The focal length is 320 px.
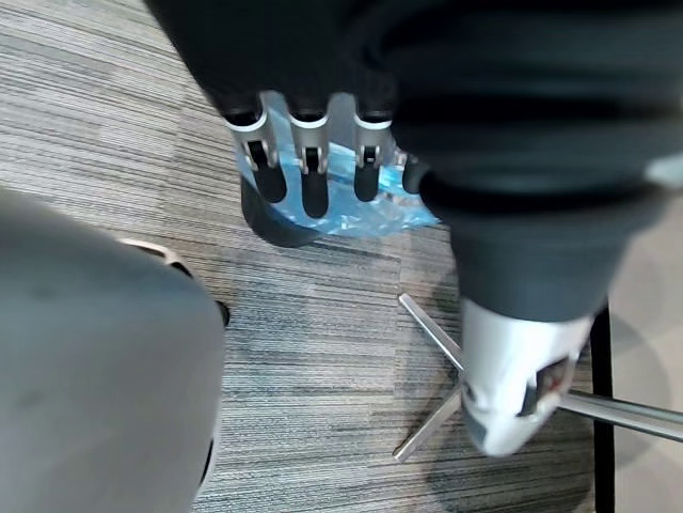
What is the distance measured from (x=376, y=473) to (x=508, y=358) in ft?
2.140

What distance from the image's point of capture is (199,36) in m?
0.063

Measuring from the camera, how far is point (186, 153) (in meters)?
0.553

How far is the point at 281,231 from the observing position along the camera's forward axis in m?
0.522

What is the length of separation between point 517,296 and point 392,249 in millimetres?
628

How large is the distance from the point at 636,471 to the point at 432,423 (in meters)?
0.535

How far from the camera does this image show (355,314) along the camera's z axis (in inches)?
25.19

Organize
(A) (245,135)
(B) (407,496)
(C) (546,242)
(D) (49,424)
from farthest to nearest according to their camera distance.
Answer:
(B) (407,496) → (A) (245,135) → (D) (49,424) → (C) (546,242)

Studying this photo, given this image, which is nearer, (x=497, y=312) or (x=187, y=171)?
(x=497, y=312)

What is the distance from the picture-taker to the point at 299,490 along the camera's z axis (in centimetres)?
55.7

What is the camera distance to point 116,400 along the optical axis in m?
0.104

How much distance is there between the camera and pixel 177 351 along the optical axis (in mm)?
134

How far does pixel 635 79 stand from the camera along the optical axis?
0.132 ft

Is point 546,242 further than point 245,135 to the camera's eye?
No

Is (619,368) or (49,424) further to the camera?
(619,368)

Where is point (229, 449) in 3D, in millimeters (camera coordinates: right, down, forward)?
(-197, 298, 523)

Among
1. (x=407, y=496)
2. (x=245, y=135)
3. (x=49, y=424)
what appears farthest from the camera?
(x=407, y=496)

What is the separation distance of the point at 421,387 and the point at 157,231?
1.889ft

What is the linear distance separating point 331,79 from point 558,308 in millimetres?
68

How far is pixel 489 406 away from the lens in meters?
0.094

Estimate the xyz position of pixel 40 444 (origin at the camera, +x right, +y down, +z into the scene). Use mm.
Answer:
(-81, 46, 82)

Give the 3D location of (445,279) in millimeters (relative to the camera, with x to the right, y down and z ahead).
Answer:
(217, 31, 738)

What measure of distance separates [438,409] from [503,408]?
0.617 metres
